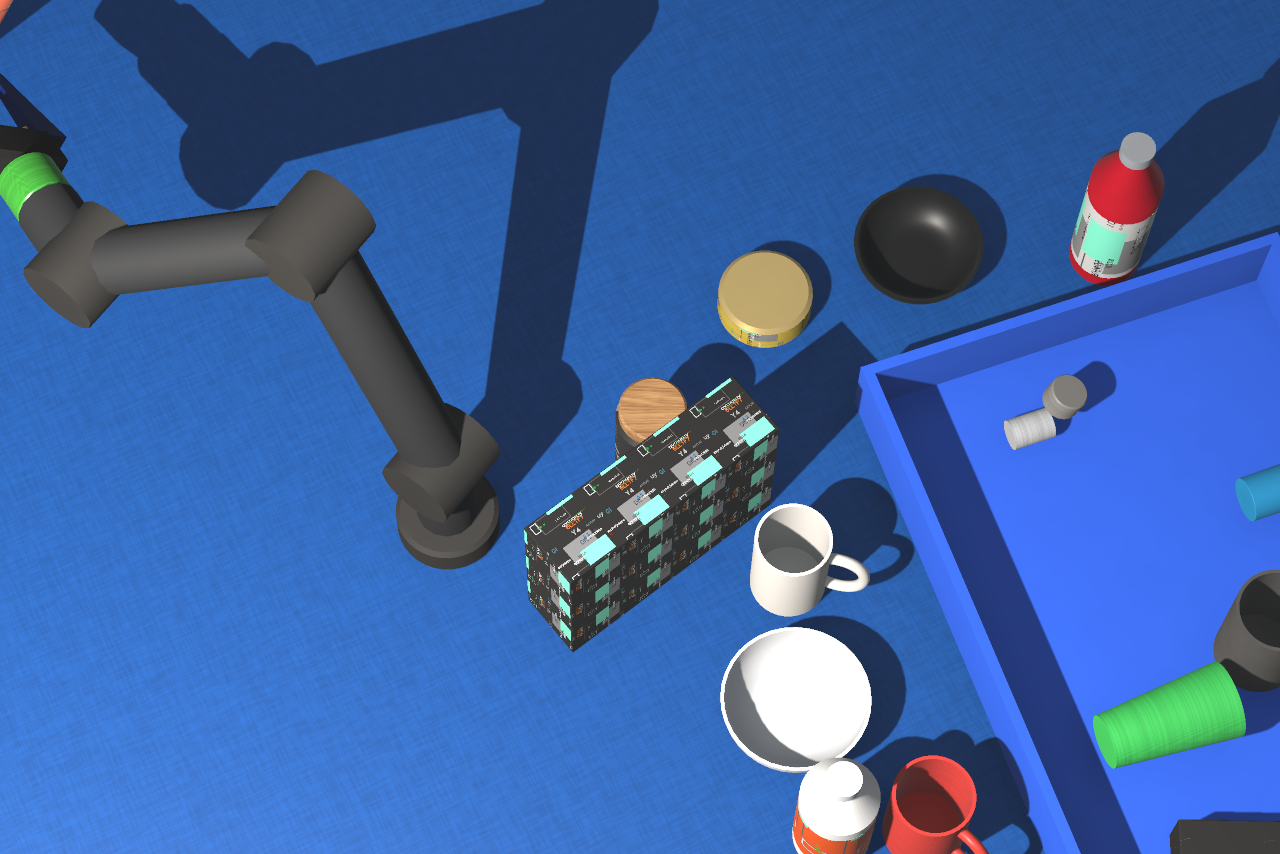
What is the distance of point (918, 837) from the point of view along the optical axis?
2.514 metres

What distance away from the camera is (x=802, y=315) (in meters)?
2.762

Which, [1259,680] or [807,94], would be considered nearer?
[1259,680]

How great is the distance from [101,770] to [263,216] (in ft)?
1.821

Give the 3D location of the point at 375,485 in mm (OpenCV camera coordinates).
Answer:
(-234, 52, 2727)

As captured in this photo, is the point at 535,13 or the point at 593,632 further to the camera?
the point at 535,13

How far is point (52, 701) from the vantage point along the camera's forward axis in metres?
2.643

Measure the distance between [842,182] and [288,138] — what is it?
0.517 meters

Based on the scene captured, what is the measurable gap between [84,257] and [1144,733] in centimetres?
95.5

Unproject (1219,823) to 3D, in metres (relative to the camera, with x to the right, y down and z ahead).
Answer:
(0.481, 0.329, 2.557)

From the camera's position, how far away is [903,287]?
2.807 meters

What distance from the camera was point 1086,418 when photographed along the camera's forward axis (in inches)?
108.55

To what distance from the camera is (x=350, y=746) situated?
2.629 meters

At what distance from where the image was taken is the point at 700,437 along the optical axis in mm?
2565

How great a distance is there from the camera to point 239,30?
291.5cm

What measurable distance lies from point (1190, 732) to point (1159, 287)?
0.415m

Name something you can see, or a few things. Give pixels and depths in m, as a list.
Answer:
- bowl (918,245): 2.825 m
- mug (797,561): 2.698 m
